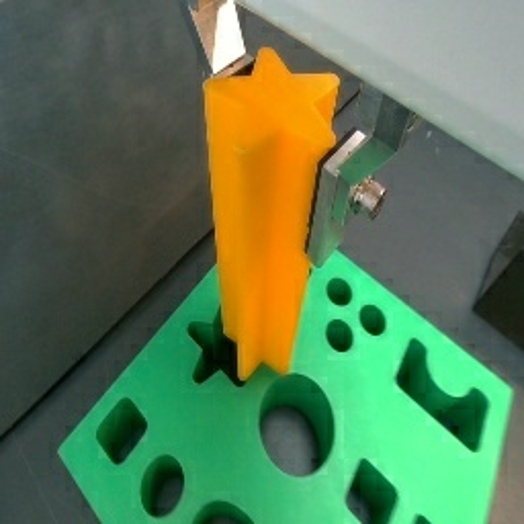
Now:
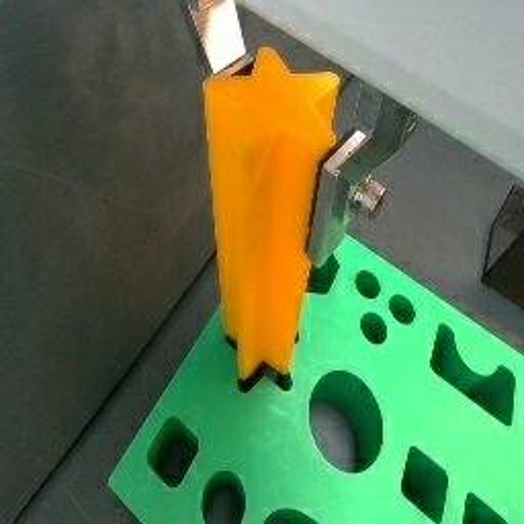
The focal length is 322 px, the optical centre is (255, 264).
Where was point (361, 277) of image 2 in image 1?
[334, 284]
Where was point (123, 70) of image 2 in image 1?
[109, 69]
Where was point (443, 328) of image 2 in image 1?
[415, 344]
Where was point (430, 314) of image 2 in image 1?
[403, 328]
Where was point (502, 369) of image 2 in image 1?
[475, 392]
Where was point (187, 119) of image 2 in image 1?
[173, 119]
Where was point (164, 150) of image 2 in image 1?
[148, 147]
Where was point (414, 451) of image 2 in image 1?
[365, 464]
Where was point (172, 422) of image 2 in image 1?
[127, 403]
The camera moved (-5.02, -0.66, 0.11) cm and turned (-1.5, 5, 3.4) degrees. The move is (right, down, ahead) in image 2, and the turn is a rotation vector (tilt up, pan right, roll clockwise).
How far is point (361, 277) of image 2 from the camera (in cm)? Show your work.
In image 1: (334, 284)
Lens distortion: small
Without the rotation = (334, 284) rotated by (1.5, -5, -3.4) degrees = (305, 271)
Disparity in x = 305 − 361 = -56 px
Pixels from centre = 305 − 255 = 50 px
Depth = (focal length × move right − pixels from centre × move ahead) ÷ disparity = (322 × (-5.02) − 50 × 0.11) ÷ (-56) = (-1616.44 − 5.5) ÷ (-56) = -1621.94 ÷ (-56) = 29.0 cm
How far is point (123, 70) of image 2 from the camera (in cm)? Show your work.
In image 1: (109, 69)
Lens distortion: small, but non-square pixels can throw off triangulation
Estimated depth ≈ 25.9 cm
